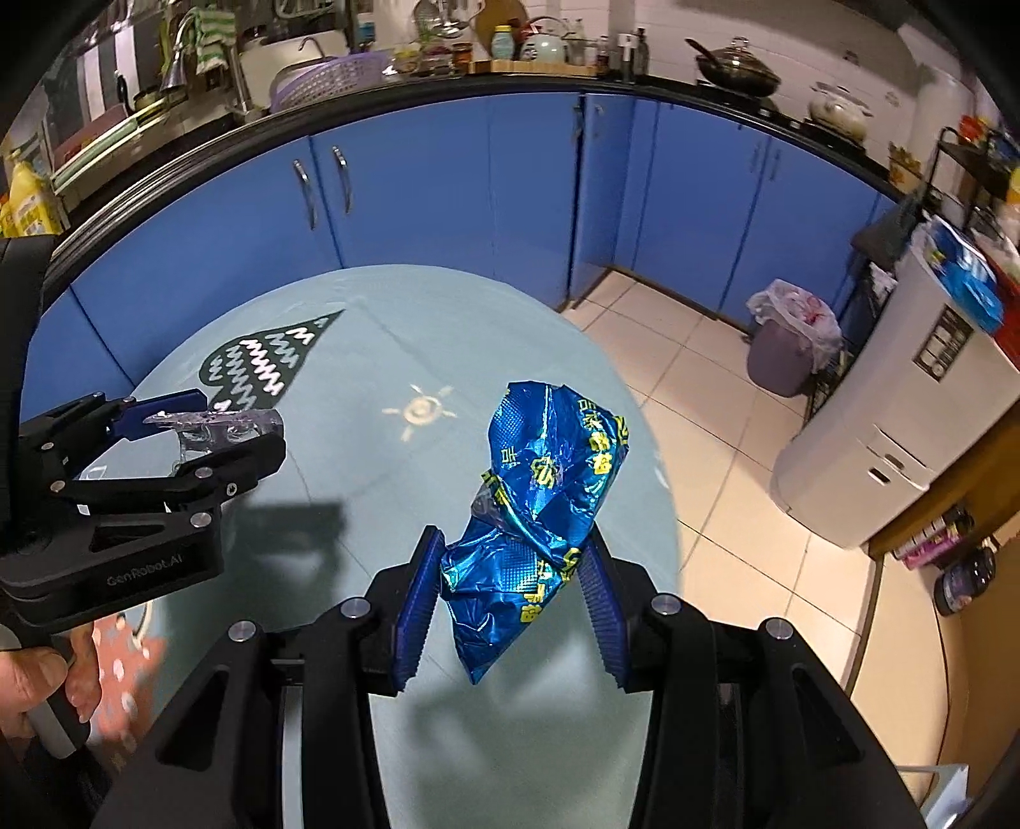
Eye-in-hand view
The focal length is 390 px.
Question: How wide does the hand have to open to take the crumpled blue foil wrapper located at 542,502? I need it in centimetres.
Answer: 3.6 centimeters

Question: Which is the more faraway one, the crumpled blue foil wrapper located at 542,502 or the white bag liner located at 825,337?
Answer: the white bag liner

